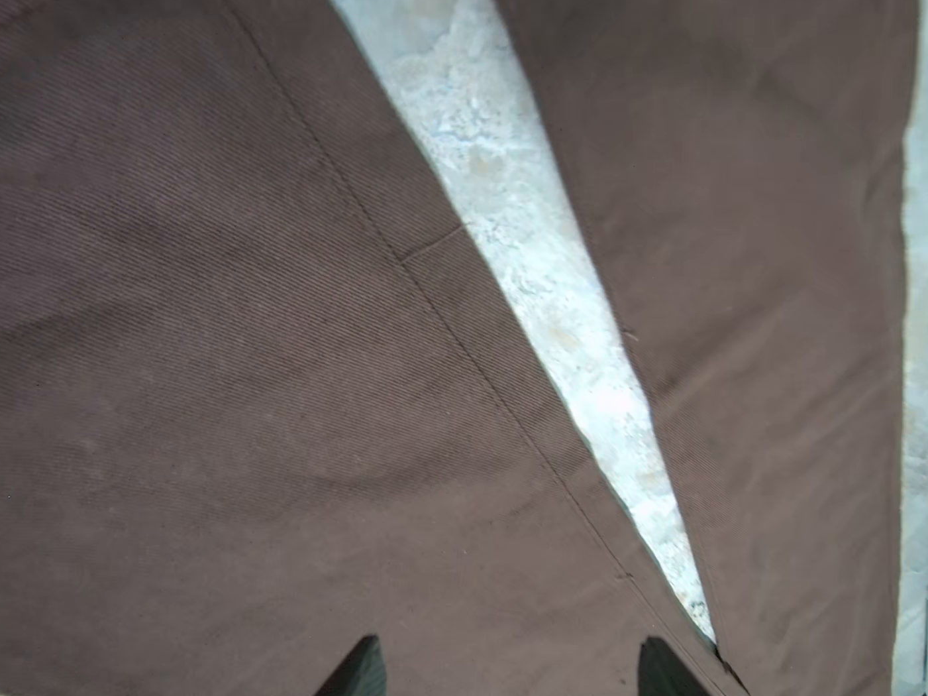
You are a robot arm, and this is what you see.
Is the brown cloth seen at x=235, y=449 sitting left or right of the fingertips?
left
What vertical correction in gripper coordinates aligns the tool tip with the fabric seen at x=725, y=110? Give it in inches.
up by 4.3
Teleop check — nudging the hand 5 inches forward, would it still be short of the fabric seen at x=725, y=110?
yes
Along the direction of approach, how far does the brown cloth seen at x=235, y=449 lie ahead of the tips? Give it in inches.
3.2
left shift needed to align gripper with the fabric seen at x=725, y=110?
no
